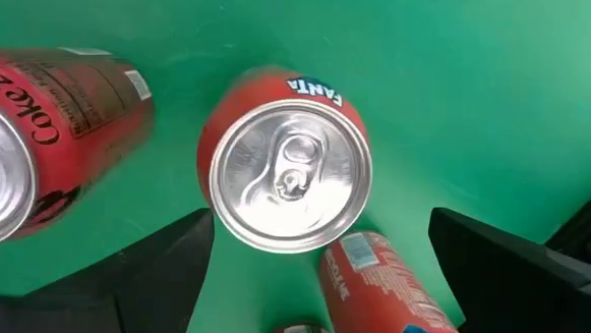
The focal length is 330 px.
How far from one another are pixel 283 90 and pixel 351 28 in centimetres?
12.7

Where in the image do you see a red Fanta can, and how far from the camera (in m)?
(284, 176), 0.110 m

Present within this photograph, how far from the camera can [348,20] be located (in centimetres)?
20.9

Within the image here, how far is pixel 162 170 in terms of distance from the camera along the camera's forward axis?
0.226m

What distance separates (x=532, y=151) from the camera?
25.2 cm

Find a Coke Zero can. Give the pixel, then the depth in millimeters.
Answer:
(45, 130), 102 millimeters

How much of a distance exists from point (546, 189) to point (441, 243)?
0.748 ft

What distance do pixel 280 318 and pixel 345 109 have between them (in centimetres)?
22.3

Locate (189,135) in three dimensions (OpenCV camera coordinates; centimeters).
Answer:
(-7.0, -2.0, 22.1)

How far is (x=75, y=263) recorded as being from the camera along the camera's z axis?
0.241m

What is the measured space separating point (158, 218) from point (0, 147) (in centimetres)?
14.7

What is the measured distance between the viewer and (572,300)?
60 millimetres

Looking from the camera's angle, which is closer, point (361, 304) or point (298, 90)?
point (298, 90)

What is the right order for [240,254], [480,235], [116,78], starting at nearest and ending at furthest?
[480,235] < [116,78] < [240,254]

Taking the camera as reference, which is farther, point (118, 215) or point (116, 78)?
point (118, 215)

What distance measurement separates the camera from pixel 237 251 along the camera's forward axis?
25.2cm

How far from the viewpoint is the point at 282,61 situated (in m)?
0.212

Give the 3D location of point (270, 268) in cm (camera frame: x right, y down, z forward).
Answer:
(-2.0, 8.0, 26.1)

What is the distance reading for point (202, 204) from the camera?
9.34 inches
